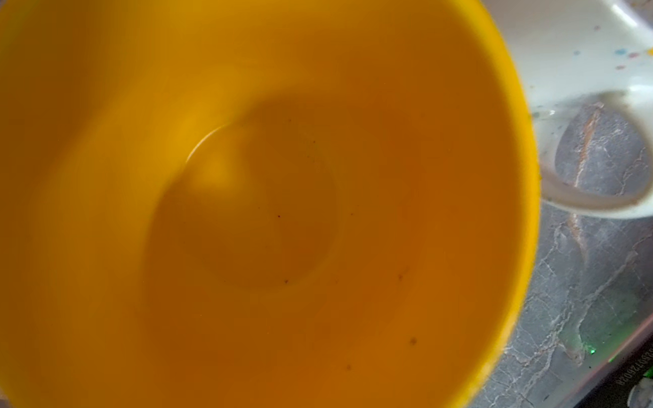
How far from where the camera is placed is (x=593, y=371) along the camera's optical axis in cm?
23.0

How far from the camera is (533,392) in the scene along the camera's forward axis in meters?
0.219

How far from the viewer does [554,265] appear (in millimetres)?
221

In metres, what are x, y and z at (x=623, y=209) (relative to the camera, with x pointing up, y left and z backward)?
(-0.001, -0.085, -0.113)

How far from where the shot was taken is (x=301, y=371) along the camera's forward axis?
9.2 cm

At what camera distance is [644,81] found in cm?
10.4

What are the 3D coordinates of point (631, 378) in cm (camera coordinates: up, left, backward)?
(-9.3, -17.2, -22.4)

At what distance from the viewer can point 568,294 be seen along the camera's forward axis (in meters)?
0.224

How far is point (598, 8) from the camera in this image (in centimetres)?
8.8

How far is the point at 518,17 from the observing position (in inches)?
3.96

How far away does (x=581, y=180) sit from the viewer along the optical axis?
8.83 inches

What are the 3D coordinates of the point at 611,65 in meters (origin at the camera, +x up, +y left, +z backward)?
(0.034, -0.073, -0.100)
